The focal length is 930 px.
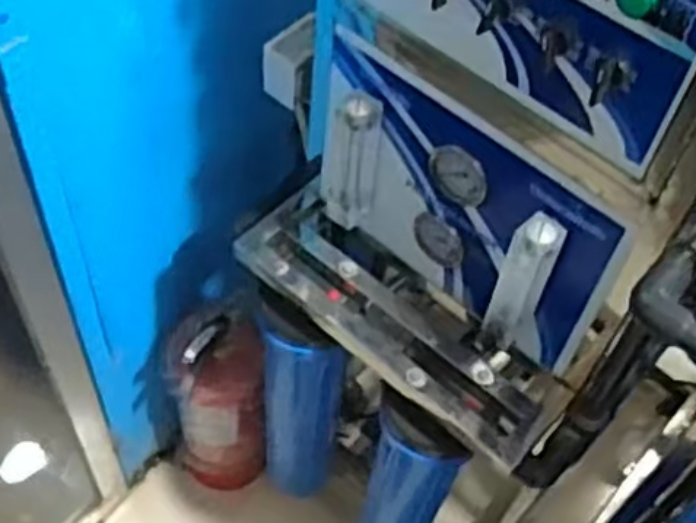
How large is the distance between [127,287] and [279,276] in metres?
0.267

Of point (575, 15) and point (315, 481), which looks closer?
point (575, 15)

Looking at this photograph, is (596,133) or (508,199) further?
(508,199)

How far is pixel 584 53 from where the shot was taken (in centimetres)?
69.3

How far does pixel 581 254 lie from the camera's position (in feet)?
2.791

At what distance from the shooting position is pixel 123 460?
1.472 m

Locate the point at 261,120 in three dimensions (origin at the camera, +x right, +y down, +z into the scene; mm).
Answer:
(-110, -180, 1183)

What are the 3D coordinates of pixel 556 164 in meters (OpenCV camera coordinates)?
(0.181, -0.084, 0.802)

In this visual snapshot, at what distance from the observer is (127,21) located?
35.65 inches

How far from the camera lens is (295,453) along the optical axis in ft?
4.338

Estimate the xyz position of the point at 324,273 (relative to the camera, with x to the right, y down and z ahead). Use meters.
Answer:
(-0.027, 0.014, 1.060)

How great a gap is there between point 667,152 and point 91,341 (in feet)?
2.533

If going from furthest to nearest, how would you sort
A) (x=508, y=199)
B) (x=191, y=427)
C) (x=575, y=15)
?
(x=191, y=427), (x=508, y=199), (x=575, y=15)

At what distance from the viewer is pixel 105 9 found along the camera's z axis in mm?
868

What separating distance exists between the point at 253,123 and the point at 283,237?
186mm

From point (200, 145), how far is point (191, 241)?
164mm

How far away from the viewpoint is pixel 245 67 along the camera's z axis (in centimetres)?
111.3

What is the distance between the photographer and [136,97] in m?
0.994

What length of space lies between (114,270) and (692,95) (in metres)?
0.735

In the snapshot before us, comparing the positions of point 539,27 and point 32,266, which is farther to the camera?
point 32,266

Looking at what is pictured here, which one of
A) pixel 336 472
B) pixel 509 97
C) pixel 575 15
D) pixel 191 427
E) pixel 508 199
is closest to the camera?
pixel 575 15

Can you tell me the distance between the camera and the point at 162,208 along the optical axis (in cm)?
115.9

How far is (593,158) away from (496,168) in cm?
10.6
